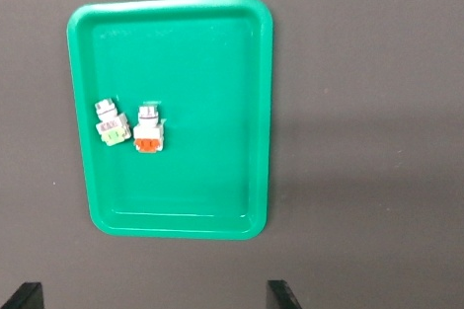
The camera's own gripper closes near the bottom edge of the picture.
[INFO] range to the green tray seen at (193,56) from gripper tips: 405 mm
